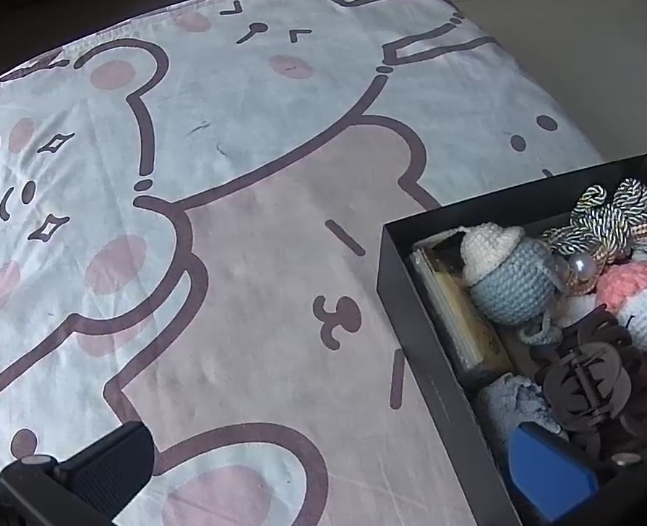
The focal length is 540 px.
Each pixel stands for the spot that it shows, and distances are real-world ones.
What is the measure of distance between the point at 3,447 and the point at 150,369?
0.118 metres

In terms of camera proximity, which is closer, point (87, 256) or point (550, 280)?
point (550, 280)

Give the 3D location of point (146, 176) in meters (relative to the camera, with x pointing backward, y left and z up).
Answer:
(-0.406, 0.139, 0.069)

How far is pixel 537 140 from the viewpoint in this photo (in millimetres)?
416

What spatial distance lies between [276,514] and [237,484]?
0.028m

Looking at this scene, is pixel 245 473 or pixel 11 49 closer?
pixel 245 473

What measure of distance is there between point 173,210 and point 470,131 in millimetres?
241

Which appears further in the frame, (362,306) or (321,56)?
(321,56)

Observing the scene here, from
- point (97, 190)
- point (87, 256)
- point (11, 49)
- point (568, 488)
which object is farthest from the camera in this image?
point (11, 49)

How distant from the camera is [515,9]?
32.88 inches

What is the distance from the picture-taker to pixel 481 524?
0.837ft

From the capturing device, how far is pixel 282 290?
0.344 meters

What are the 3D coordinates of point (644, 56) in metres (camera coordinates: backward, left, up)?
(-0.777, -0.557, 0.374)

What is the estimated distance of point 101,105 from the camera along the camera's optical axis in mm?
462

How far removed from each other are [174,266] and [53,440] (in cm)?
14.2

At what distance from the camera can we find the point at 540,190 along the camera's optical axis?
307 mm

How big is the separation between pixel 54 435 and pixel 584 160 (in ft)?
1.464

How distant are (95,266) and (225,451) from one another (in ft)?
0.544

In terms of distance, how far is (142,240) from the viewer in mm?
371

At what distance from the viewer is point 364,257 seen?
35.5cm

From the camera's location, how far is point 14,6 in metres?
0.943

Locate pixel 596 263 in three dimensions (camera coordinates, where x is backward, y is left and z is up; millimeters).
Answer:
(-307, -170, 2)

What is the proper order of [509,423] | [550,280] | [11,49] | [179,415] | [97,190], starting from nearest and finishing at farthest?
[509,423], [550,280], [179,415], [97,190], [11,49]
